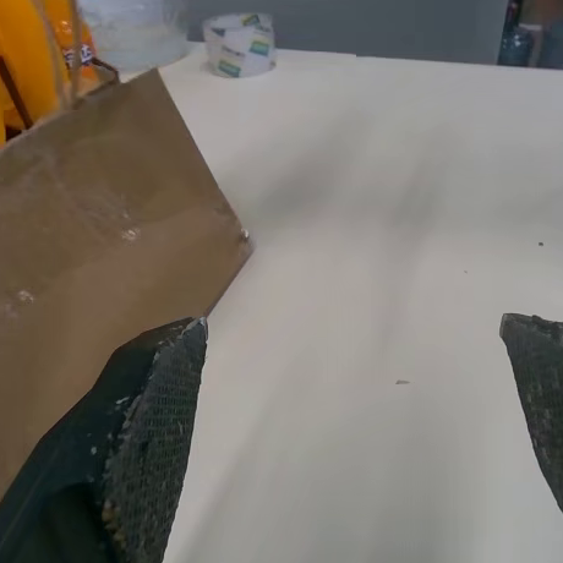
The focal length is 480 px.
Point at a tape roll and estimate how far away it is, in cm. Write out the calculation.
Location: (239, 41)
Opposite edges: (205, 48), (275, 42)
Span in pixels = √((275 - 205)² + (48 - 42)²) = 70 px
Physical span ≈ 9.0 cm
Depth = focal length × physical span / span in pixels = 480 × 9.0 / 70 = 61.7 cm
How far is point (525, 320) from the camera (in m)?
0.10
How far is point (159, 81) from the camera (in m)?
0.26
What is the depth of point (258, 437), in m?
0.23
